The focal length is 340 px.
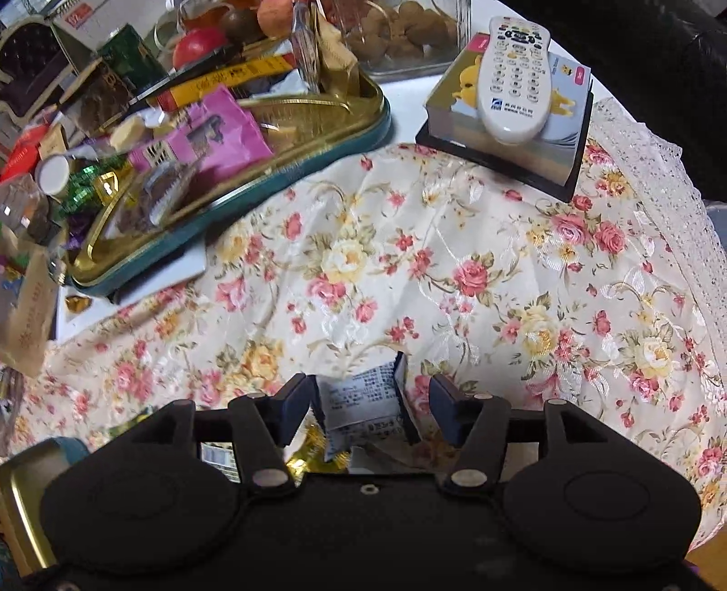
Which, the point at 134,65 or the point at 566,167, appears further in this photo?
the point at 134,65

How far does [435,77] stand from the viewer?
262mm

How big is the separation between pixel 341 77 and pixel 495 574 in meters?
0.265

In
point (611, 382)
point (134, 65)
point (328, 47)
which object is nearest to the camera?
point (611, 382)

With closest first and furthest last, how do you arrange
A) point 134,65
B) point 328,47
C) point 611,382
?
point 611,382 → point 328,47 → point 134,65

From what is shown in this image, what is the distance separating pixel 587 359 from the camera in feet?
0.561

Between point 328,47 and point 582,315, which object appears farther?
point 328,47

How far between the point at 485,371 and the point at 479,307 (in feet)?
0.125

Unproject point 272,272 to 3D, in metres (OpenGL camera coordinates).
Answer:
(-0.064, 0.017, -0.213)

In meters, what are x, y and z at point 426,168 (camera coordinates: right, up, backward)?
(0.038, 0.089, -0.217)

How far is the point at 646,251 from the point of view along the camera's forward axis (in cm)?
17.8

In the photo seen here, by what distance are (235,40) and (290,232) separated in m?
0.304

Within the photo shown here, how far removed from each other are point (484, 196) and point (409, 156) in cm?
5.8

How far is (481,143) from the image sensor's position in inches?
8.41

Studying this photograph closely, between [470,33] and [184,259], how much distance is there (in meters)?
0.311

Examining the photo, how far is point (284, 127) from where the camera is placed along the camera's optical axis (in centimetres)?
21.7

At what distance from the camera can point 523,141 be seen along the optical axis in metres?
0.160

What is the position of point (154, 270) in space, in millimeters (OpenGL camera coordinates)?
(-171, 22, -226)

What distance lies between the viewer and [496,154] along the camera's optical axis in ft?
0.707

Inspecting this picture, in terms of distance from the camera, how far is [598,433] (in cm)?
6.5

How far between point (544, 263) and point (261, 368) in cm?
19.2

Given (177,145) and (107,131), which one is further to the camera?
(107,131)

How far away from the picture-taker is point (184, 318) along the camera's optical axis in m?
0.223
